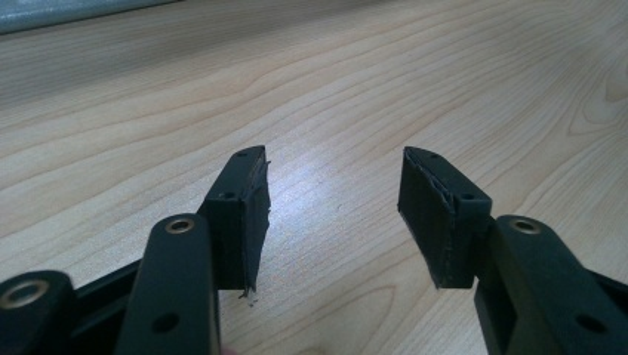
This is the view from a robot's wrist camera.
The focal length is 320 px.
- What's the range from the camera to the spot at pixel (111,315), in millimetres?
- 64 millimetres
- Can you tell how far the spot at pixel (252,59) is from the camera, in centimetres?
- 18.1 centimetres
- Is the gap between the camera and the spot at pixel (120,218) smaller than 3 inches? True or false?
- False
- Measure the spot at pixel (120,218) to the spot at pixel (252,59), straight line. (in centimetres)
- 10.8 centimetres
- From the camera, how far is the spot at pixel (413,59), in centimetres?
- 21.7 centimetres
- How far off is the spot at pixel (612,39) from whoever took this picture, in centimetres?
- 30.2 centimetres
